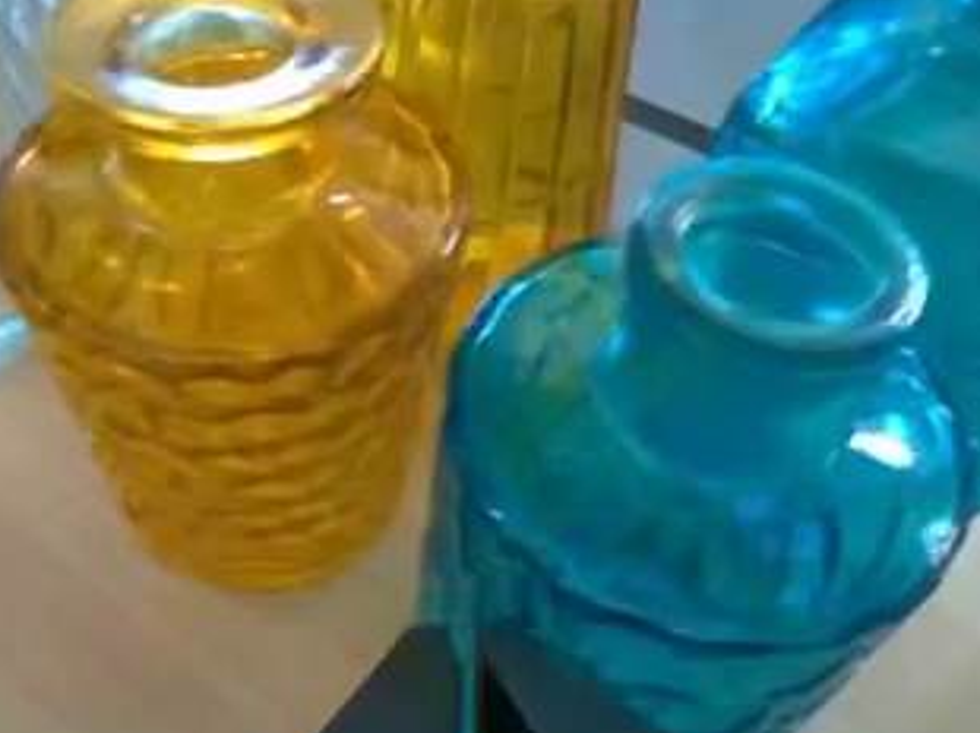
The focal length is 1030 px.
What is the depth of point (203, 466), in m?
0.165
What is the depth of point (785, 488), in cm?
10.8
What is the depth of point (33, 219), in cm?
14.5
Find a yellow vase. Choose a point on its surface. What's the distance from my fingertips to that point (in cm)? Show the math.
Where the fingertips would meet: pixel (462, 667), depth ≈ 10.9 cm
Yellow vase: pixel (229, 203), depth ≈ 13.7 cm
Forward = object depth − fingertip depth = 13.7 − 10.9 = 2.8 cm
Right of the fingertips ≈ -2.8 cm
Down from the fingertips ≈ -5.7 cm
Distance = √(forward² + right² + down²) = √(2.8² + (-2.8)² + (-5.7)²) = 6.9 cm
